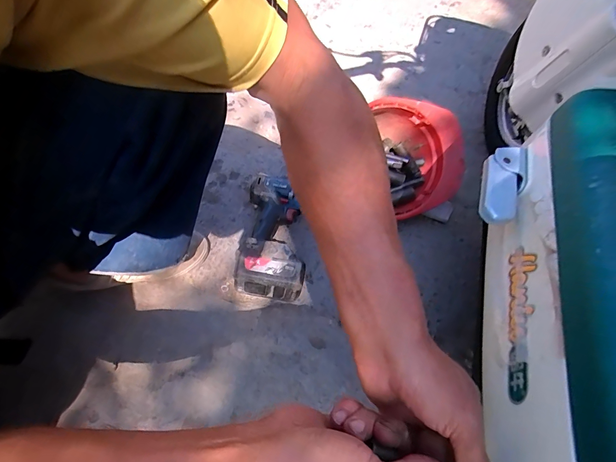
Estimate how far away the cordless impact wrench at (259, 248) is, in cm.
60.3
